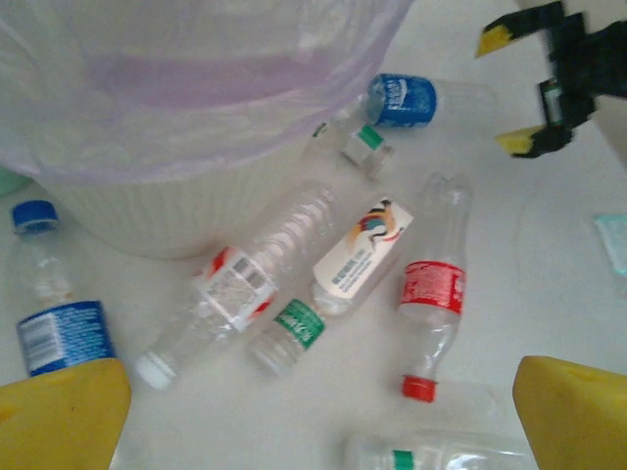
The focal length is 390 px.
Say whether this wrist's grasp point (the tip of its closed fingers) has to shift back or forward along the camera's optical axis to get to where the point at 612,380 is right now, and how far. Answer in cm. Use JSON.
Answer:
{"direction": "back", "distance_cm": 1.8}

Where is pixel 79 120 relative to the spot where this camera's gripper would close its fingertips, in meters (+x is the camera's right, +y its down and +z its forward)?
(-0.076, -0.071, 0.028)

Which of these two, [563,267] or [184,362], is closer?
[184,362]

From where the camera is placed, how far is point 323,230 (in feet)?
1.18

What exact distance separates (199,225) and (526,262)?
0.41 metres

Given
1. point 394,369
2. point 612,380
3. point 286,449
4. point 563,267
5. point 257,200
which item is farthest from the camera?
point 563,267

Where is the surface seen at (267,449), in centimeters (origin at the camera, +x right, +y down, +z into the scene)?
(-4.0, 18.7, 33.1)

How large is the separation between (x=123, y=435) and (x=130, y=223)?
0.568 ft

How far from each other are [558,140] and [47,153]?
1.429ft

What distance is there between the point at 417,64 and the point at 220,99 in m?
0.51

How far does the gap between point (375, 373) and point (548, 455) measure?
31.4 centimetres

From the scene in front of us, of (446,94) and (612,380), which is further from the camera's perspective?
(446,94)

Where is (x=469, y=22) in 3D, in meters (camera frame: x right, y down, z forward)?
(0.260, -0.355, 0.638)

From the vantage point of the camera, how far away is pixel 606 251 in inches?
21.07

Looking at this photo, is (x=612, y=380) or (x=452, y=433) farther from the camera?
(x=452, y=433)

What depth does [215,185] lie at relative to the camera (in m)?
0.23

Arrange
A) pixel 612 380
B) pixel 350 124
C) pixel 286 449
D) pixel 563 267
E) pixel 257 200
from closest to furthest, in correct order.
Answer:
pixel 612 380, pixel 257 200, pixel 286 449, pixel 350 124, pixel 563 267

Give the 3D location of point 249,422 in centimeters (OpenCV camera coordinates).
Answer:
(-5.7, 16.4, 33.5)

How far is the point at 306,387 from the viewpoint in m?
0.36

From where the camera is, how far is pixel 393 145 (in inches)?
19.46

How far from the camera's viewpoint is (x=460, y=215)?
1.399 ft

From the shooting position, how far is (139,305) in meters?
0.34

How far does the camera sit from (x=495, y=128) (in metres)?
0.56

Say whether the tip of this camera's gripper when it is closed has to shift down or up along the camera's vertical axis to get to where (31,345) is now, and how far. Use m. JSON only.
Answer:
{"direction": "down", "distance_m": 0.043}

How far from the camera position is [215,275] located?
1.023ft

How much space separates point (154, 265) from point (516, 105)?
0.57 meters

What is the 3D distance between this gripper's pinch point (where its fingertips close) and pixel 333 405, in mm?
295
